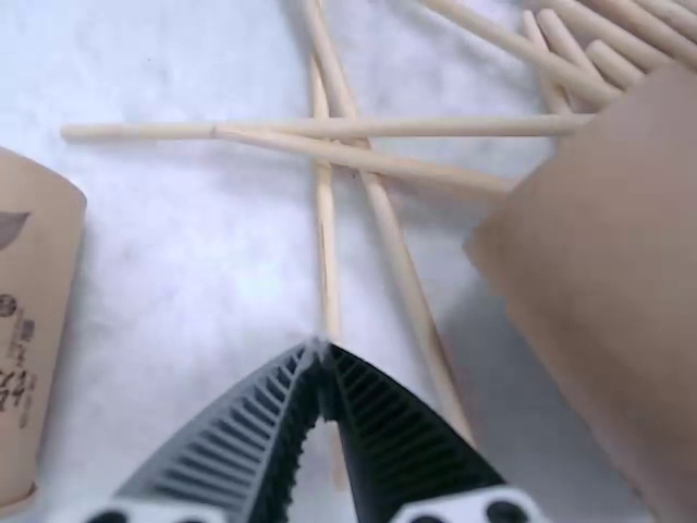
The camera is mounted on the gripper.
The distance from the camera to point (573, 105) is 12.9 cm.
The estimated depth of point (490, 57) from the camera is 13.4 cm.
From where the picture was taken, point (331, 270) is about 13.4 cm away.
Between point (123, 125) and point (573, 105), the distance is 12.4 cm.
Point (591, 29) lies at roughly 12.7 cm from the camera.
